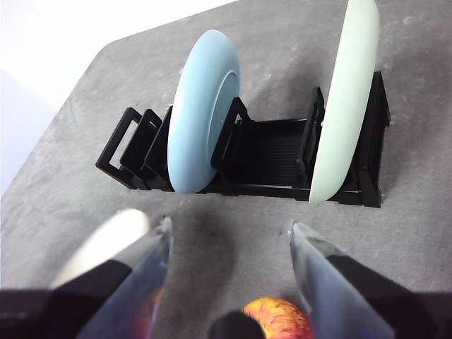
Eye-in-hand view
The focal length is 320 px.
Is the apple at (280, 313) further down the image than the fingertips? yes
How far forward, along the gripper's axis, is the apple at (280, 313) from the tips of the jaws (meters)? 0.088
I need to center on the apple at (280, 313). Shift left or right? right
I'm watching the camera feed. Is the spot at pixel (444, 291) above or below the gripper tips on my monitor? below
